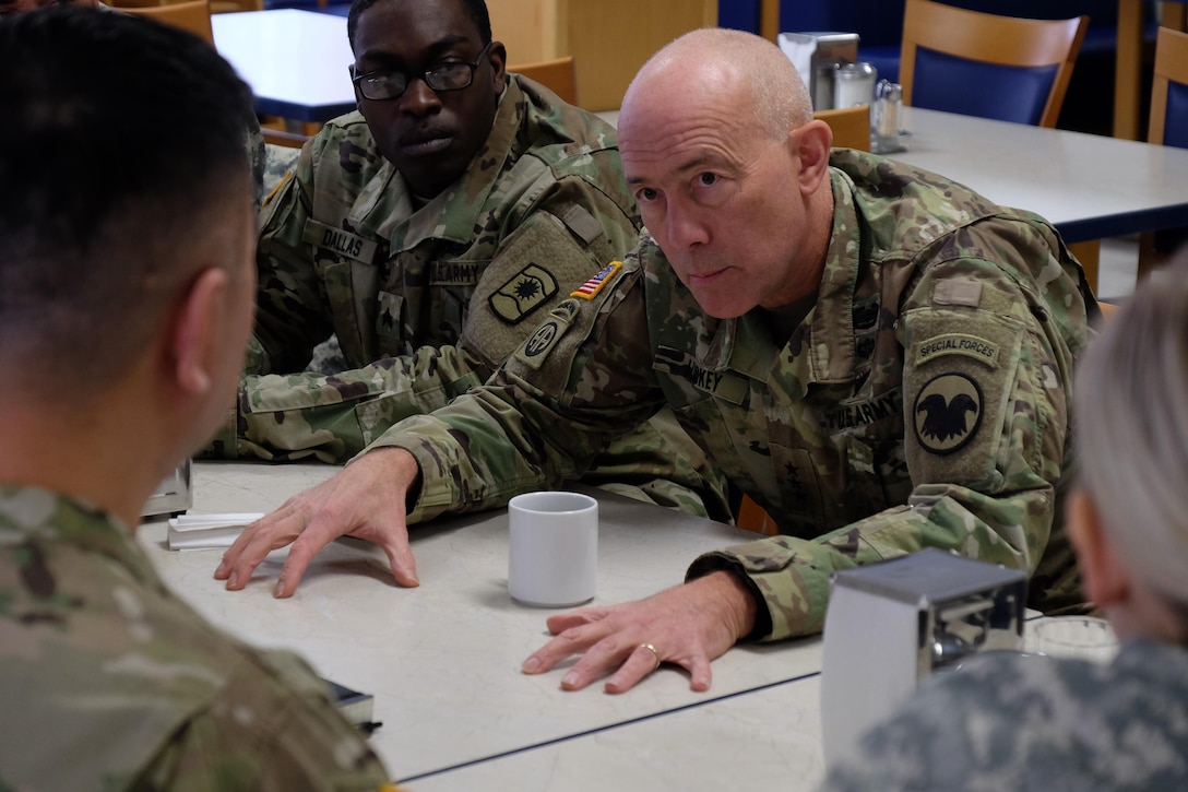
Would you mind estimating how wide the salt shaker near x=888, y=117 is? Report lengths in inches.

Best guess: 1.9 inches.

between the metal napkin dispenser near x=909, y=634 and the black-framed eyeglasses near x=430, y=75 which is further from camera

The black-framed eyeglasses, it's more distant.

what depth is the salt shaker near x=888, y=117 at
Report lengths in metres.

Depth: 3.578 metres.

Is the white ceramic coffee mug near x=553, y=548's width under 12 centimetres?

Yes

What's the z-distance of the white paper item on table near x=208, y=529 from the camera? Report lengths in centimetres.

The depth is 208.9 centimetres.

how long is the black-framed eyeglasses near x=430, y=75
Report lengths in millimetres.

Somewhere around 142 millimetres.

